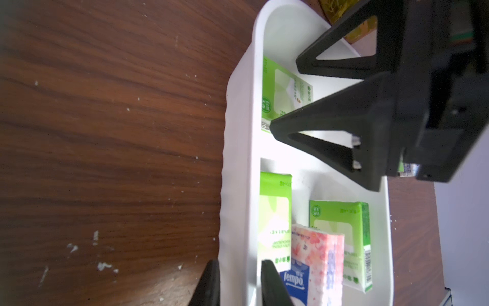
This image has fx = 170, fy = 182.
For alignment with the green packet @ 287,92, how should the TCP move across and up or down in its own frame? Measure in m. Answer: The sideways and vertical offset from the gripper's axis to the green packet @ 287,92 is 0.039 meters to the right and 0.073 meters up.
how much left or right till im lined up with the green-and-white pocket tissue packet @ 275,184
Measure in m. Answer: Approximately 0.025 meters to the right.
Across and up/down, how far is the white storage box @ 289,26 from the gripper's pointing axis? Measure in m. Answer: It's 0.035 meters to the right and 0.119 meters up.
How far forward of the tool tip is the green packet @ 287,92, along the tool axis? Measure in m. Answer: Around 0.105 meters forward.
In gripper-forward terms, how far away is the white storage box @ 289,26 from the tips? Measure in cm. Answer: About 10.4 centimeters, forward only.
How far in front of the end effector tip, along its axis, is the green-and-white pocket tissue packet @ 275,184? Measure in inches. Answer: 2.2 inches in the pointing direction.
